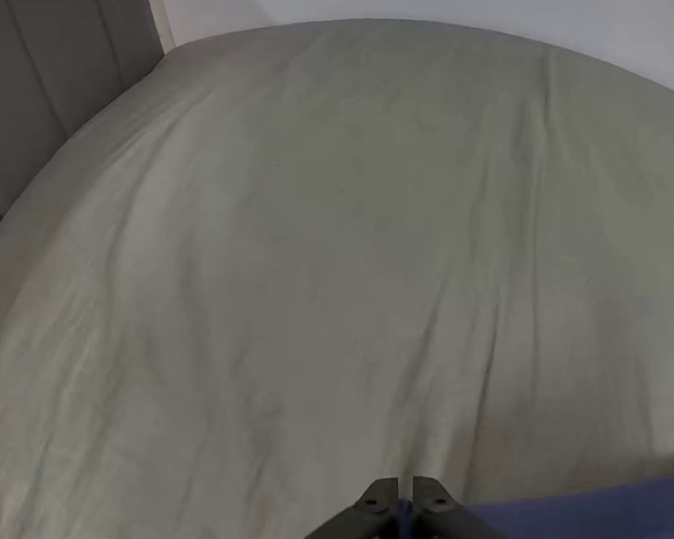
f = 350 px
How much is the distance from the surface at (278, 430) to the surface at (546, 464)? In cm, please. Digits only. 12.3
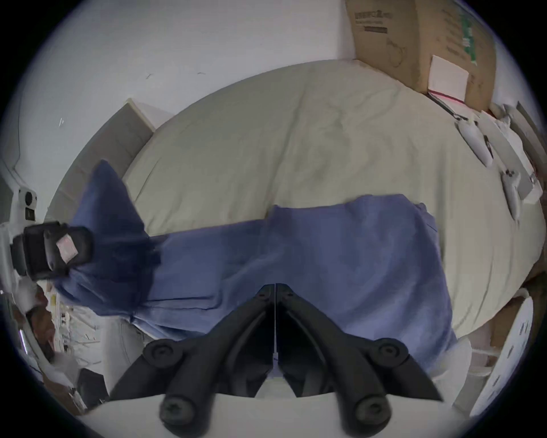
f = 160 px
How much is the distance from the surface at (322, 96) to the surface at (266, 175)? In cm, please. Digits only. 30.3
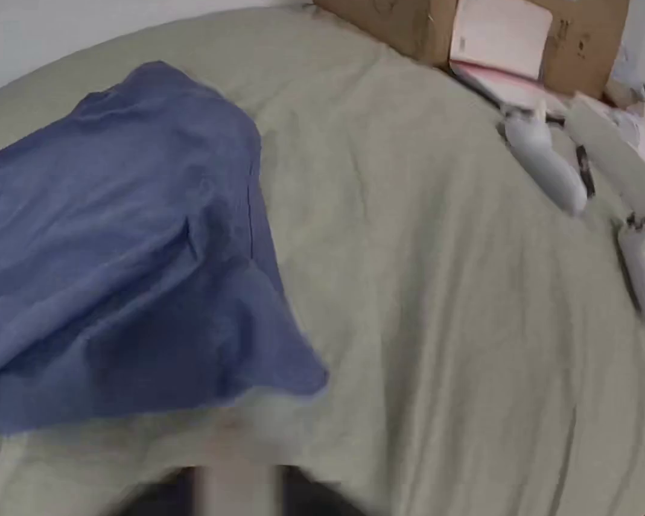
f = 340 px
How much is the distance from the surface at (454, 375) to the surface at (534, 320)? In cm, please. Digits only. 8.3
